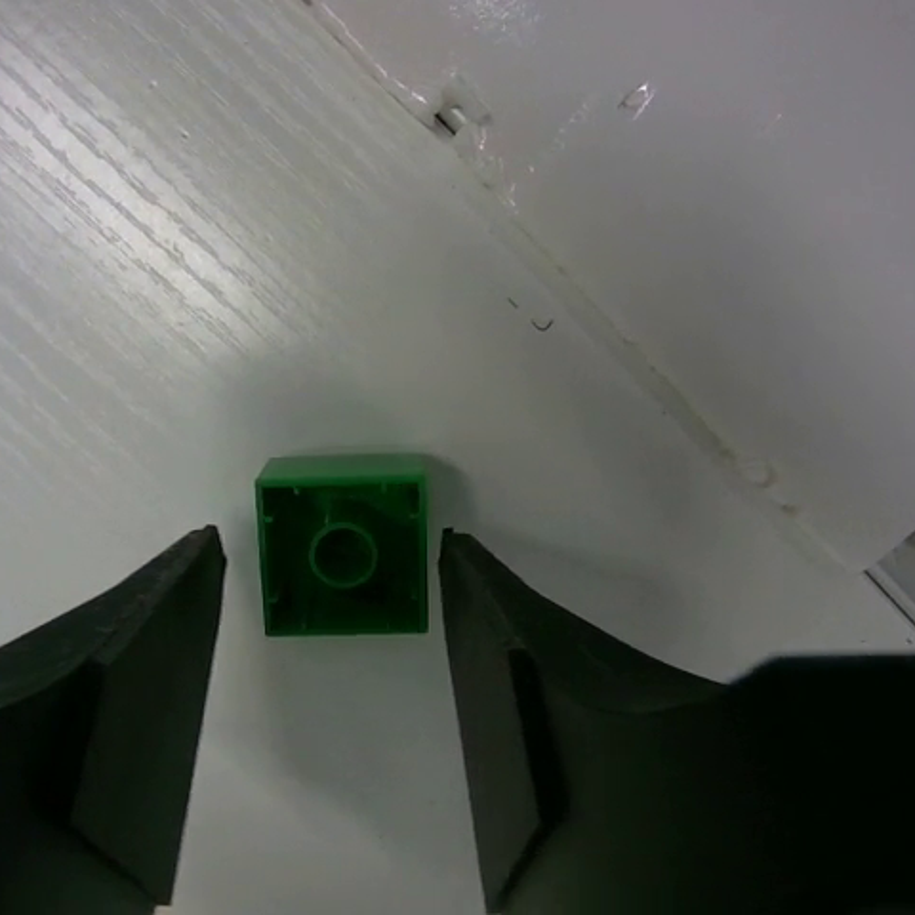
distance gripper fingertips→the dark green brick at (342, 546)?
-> 0.5 centimetres
